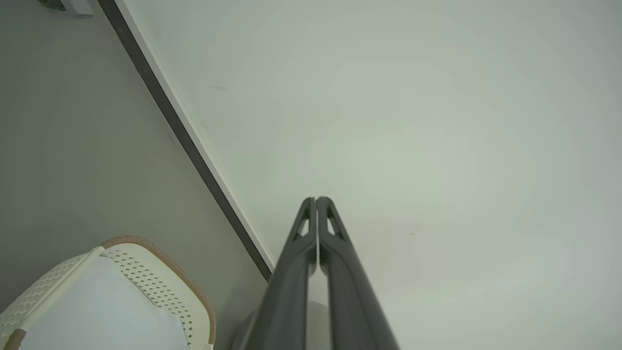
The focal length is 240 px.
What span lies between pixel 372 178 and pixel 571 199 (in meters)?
0.590

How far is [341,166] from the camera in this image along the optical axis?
695 mm

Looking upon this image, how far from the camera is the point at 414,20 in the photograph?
508 millimetres

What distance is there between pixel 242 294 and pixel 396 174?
2.130 ft

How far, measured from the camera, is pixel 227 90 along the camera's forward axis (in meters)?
0.624

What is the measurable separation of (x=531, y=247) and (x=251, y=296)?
971 mm

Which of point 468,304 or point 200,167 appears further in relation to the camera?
point 468,304

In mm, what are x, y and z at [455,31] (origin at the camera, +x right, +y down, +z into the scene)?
(317, -341, 509)

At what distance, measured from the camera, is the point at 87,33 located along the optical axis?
500mm

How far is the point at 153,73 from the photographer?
61.1cm

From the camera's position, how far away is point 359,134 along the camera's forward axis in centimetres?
64.3

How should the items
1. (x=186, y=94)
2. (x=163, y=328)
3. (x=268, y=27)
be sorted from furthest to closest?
1. (x=186, y=94)
2. (x=268, y=27)
3. (x=163, y=328)

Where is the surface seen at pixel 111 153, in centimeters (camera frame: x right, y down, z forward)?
(-44.2, -6.9, 50.5)

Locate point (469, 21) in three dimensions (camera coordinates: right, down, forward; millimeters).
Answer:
(342, -358, 497)

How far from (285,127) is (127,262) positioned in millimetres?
464

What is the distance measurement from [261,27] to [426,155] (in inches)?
20.88

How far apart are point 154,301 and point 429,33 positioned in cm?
81.9

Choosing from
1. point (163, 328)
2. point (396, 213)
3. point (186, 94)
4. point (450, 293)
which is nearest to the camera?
point (163, 328)

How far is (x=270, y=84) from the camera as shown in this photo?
0.605 m

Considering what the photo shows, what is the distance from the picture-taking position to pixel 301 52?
0.563 metres

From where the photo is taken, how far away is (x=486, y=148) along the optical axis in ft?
2.046

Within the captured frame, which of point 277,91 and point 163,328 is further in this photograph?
point 277,91

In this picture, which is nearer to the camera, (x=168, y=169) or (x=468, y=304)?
(x=168, y=169)
